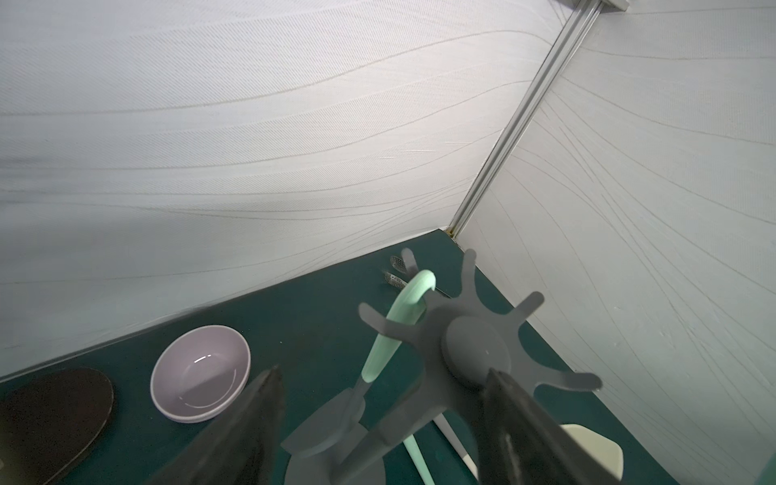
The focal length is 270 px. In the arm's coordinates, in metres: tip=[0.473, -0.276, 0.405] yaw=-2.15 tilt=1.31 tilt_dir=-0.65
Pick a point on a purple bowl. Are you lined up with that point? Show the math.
Purple bowl: at (203, 366)
Going straight down, the gripper lands: below the picture
Offset right in the picture ≈ -0.173 m
Offset up in the picture ≈ 0.137 m
Picture right, in the arm's axes = (cos(yaw), sin(yaw)) = (cos(-2.15), sin(-2.15)) = (-0.547, -0.837)
Picture up, in the arm's axes = (-sin(yaw), cos(yaw)) = (0.837, -0.547)
Move = offset right × picture right + offset up × picture up = -0.173 × (-0.547, -0.837) + 0.137 × (0.837, -0.547) = (0.209, 0.070) m
Goal = tip + move = (0.473, -0.276) + (0.209, 0.070) = (0.682, -0.206) m
Distance to move = √(0.209² + 0.070²) = 0.220 m
Lined up (within 0.02 m)? 0.220 ≥ 0.02, so no
